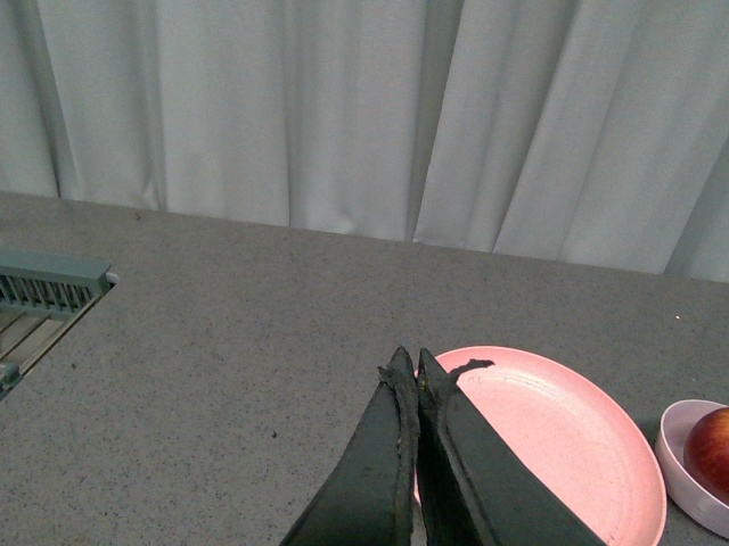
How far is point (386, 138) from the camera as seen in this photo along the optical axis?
0.64 meters

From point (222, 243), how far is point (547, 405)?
0.49 meters

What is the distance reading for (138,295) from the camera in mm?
567

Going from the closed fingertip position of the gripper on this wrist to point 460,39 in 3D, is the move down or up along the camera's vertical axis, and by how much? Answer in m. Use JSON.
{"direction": "up", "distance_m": 0.309}

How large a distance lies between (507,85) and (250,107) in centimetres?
35.0

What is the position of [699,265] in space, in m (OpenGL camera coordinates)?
(0.532, 0.023, -0.713)

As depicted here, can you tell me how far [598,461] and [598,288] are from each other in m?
0.33

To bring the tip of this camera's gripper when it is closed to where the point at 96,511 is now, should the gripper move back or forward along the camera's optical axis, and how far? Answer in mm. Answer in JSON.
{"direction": "forward", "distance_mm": 242}

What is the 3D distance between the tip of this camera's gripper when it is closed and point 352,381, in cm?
38.0

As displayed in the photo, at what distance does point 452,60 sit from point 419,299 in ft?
0.99

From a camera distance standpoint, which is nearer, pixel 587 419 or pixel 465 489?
pixel 465 489

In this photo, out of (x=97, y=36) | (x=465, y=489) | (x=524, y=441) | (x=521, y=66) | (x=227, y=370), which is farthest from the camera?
(x=97, y=36)

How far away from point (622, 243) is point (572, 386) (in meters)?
0.34

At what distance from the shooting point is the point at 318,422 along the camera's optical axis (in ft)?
1.40

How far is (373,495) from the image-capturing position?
61mm

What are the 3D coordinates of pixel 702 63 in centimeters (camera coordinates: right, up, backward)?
(41.1, 26.4, -54.8)

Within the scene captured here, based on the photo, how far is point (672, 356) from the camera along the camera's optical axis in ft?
1.80

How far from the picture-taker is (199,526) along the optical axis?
33.8 centimetres

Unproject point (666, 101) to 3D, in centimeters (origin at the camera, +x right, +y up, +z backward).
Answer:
(38.6, 22.7, -57.3)

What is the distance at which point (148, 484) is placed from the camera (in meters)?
0.36

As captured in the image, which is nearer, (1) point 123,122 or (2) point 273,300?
(2) point 273,300

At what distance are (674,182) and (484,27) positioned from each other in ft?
1.14

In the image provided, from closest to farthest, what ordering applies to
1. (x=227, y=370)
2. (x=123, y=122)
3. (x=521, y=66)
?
(x=227, y=370), (x=521, y=66), (x=123, y=122)

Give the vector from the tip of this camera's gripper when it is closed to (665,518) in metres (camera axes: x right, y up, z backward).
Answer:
(0.221, -0.164, -0.243)

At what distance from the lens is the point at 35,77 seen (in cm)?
67.6

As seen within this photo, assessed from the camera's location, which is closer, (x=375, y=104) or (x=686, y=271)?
(x=375, y=104)

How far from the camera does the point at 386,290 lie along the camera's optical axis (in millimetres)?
611
